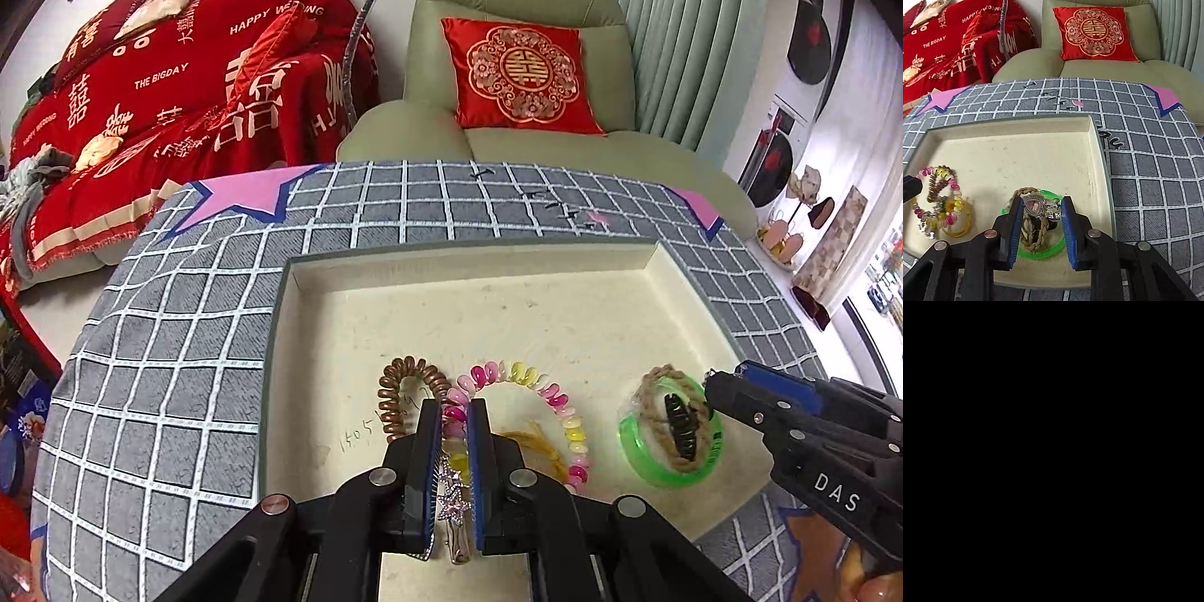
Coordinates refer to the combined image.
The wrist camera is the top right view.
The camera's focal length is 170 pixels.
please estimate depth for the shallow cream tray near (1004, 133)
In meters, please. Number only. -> 0.249
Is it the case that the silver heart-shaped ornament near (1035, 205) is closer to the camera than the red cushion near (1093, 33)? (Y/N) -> Y.
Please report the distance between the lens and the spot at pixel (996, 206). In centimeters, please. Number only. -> 17.9
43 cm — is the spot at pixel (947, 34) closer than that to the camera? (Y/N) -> N.
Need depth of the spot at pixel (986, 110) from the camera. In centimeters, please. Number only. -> 30.5
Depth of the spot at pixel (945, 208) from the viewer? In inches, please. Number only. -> 6.5
